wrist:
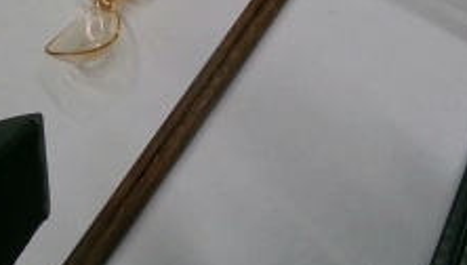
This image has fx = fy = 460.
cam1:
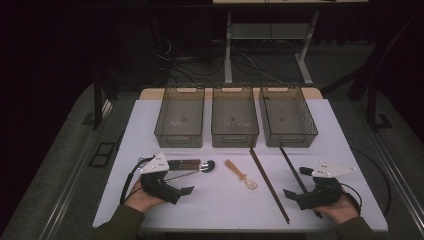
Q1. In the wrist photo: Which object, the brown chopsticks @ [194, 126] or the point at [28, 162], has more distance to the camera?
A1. brown chopsticks @ [194, 126]

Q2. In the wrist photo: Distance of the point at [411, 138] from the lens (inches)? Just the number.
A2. 6.2

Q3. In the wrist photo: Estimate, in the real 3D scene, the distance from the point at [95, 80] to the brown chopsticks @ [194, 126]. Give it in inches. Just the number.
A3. 1.9

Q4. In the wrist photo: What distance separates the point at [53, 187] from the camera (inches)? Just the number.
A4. 6.0

